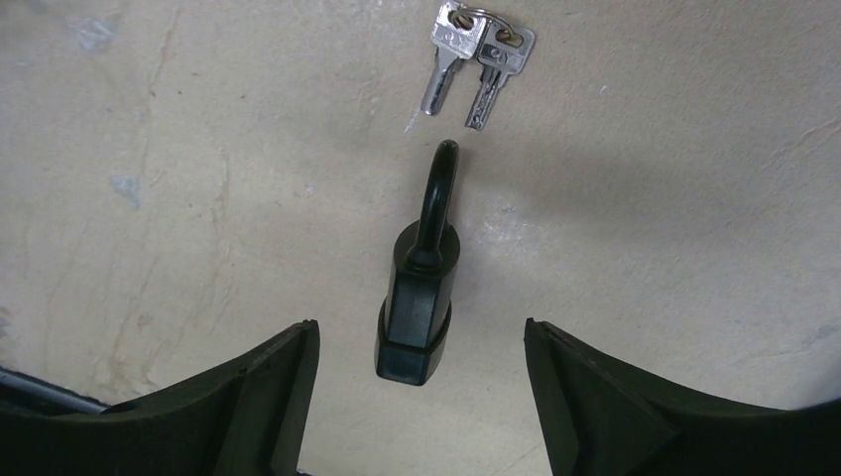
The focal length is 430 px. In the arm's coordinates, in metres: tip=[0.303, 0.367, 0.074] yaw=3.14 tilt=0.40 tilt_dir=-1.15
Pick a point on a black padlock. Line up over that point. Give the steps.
Black padlock: pixel (416, 311)
Spot straight below the gripper: (425, 311)
Offset right in the picture ≈ -0.003 m
Offset up in the picture ≈ -0.001 m
Picture right, in the arm's axes = (cos(yaw), sin(yaw)) = (cos(3.14), sin(3.14)) = (-1.000, 0.002)
Picture up, in the arm's axes = (-sin(yaw), cos(yaw)) = (-0.002, -1.000)
Move = offset right × picture right + offset up × picture up = -0.003 × (-1.000, 0.002) + (-0.001) × (-0.002, -1.000) = (0.003, 0.001) m
New position = tip + move = (0.303, 0.367) + (0.003, 0.001) = (0.306, 0.368) m
Length of the move = √(0.003² + 0.001²) = 0.003 m
Lined up before moving (within 0.02 m)? 0.003 < 0.02, so yes
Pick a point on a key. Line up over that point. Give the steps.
Key: pixel (456, 40)
Spot straight below the gripper: (425, 311)
Offset right in the picture ≈ 0.004 m
Offset up in the picture ≈ 0.087 m
Picture right, in the arm's axes = (cos(yaw), sin(yaw)) = (cos(3.14), sin(3.14)) = (-1.000, 0.002)
Picture up, in the arm's axes = (-sin(yaw), cos(yaw)) = (-0.002, -1.000)
Move = offset right × picture right + offset up × picture up = 0.004 × (-1.000, 0.002) + 0.087 × (-0.002, -1.000) = (-0.004, -0.087) m
New position = tip + move = (0.303, 0.367) + (-0.004, -0.087) = (0.299, 0.280) m
Length of the move = √((-0.004)² + (-0.087)²) = 0.087 m
Lined up before moving (within 0.02 m)? 0.087 ≥ 0.02, so no
